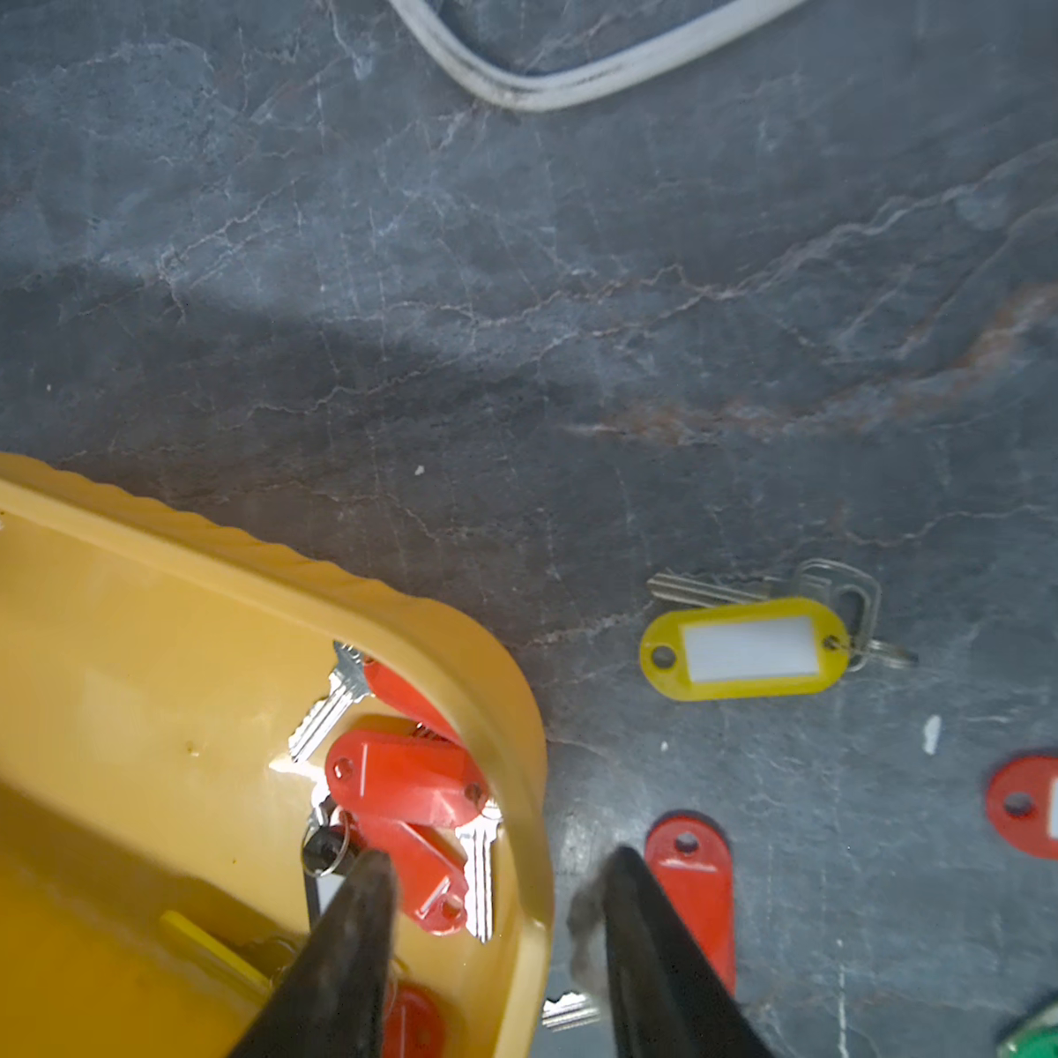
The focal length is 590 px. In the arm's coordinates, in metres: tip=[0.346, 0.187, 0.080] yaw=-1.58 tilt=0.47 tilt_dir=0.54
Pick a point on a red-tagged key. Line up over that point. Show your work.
Red-tagged key: at (395, 777)
Where the gripper would land: (503, 863)
Gap right in the picture: about -0.047 m
Gap up in the picture: about -0.019 m (measured parallel to the ground, though from here the point appears above the landing spot)
Picture right, in the arm's axes = (cos(yaw), sin(yaw)) = (cos(-1.58), sin(-1.58)) = (-0.009, -1.000)
Picture up, in the arm's axes = (-sin(yaw), cos(yaw)) = (1.000, -0.009)
Move = gap right * picture right + gap up * picture up = -0.047 * (-0.009, -1.000) + (-0.019) * (1.000, -0.009) = (-0.019, 0.047) m
Target = tip + move = (0.346, 0.187) + (-0.019, 0.047) = (0.327, 0.234) m
Distance to move = sqrt((-0.019)^2 + 0.047^2) = 0.051 m
Lined up to begin with (within 0.02 m)? 0.051 >= 0.02, so no
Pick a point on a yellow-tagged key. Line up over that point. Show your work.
Yellow-tagged key: at (748, 648)
Where the gripper would land: (503, 863)
Gap right in the picture: about 0.045 m
Gap up in the picture: about 0.019 m
Picture right, in the arm's axes = (cos(yaw), sin(yaw)) = (cos(-1.58), sin(-1.58)) = (-0.009, -1.000)
Picture up, in the arm's axes = (-sin(yaw), cos(yaw)) = (1.000, -0.009)
Move = gap right * picture right + gap up * picture up = 0.045 * (-0.009, -1.000) + 0.019 * (1.000, -0.009) = (0.019, -0.045) m
Target = tip + move = (0.346, 0.187) + (0.019, -0.045) = (0.365, 0.142) m
Distance to move = sqrt(0.019^2 + (-0.045)^2) = 0.049 m
Lined up to begin with (within 0.02 m)? 0.049 >= 0.02, so no
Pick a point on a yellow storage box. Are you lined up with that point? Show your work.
Yellow storage box: at (1, 674)
Where the gripper would land: (503, 863)
Gap right in the picture: about -0.203 m
Gap up in the picture: about -0.008 m (measured parallel to the ground, though from here the point appears above the landing spot)
Picture right, in the arm's axes = (cos(yaw), sin(yaw)) = (cos(-1.58), sin(-1.58)) = (-0.009, -1.000)
Picture up, in the arm's axes = (-sin(yaw), cos(yaw)) = (1.000, -0.009)
Move = gap right * picture right + gap up * picture up = -0.203 * (-0.009, -1.000) + (-0.008) * (1.000, -0.009) = (-0.006, 0.203) m
Target = tip + move = (0.346, 0.187) + (-0.006, 0.203) = (0.340, 0.390) m
Distance to move = sqrt((-0.006)^2 + 0.203^2) = 0.203 m
Lined up (within 0.02 m)? 0.203 >= 0.02, so no
